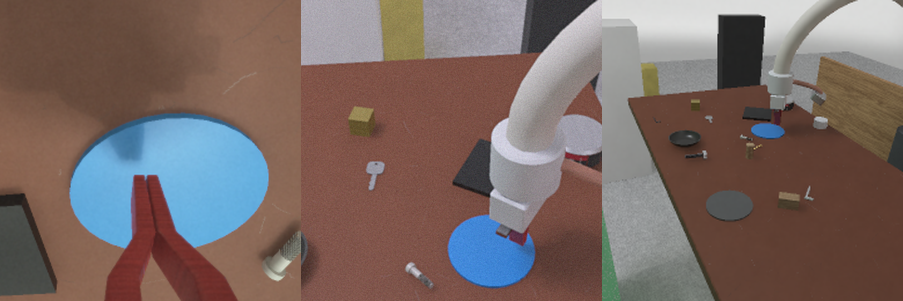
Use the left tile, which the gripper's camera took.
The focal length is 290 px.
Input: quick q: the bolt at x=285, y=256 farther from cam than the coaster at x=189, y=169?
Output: yes
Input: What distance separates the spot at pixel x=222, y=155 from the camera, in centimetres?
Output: I'd estimate 15.3 cm.
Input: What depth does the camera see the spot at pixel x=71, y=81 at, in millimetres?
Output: About 116 mm.
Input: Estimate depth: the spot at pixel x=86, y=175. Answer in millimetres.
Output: That's 150 mm.
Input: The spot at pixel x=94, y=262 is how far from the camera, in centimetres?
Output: 21.2 cm.
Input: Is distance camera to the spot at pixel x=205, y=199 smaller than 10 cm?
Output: no
